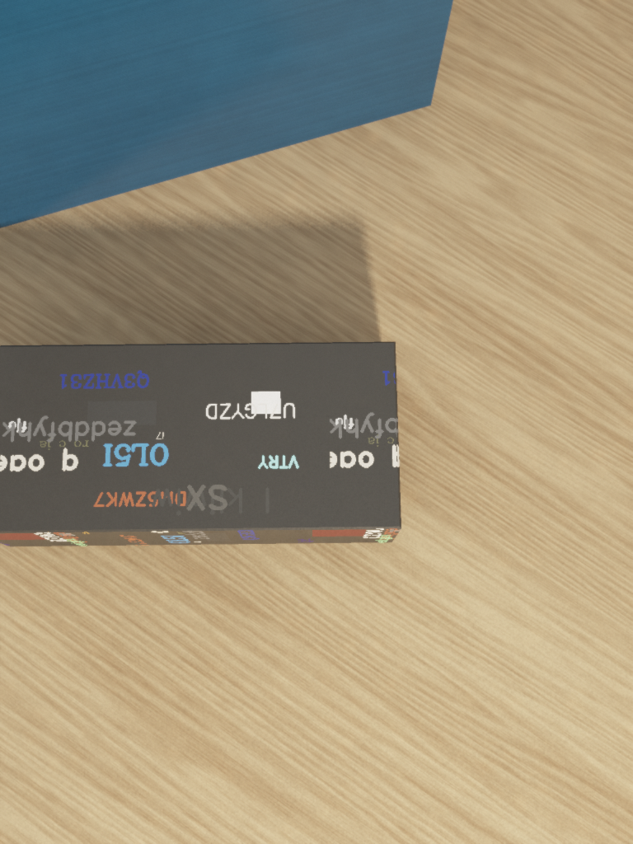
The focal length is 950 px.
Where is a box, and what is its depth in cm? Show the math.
Pixel: (199, 444)
Edges: (198, 344), (200, 544)
Span in pixels = √((200 − 198)² + (544 − 344)²) = 200 px
Actual span ≈ 8.7 cm
Distance from the camera = focal length × actual span ÷ span in pixels = 950 × 8.7 ÷ 200 = 41.3 cm
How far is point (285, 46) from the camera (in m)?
0.40
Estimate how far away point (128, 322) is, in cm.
44.9
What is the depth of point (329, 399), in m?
0.39
